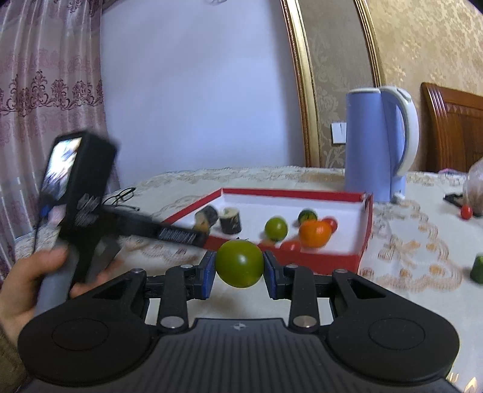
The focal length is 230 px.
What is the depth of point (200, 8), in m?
0.901
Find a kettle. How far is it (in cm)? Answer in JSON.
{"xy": [383, 126], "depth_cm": 35.4}
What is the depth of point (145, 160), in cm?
131.6
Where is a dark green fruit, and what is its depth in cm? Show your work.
Position in the image: (238, 259)
Endpoints: (239, 239), (239, 287)
Size in pixels = 287 - 239 = 48 px
Physical size ≈ 2.9 cm
Distance from the camera = focal length × physical size / size in pixels = 230 × 2.9 / 48 = 13.9 cm
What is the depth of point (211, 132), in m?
1.149
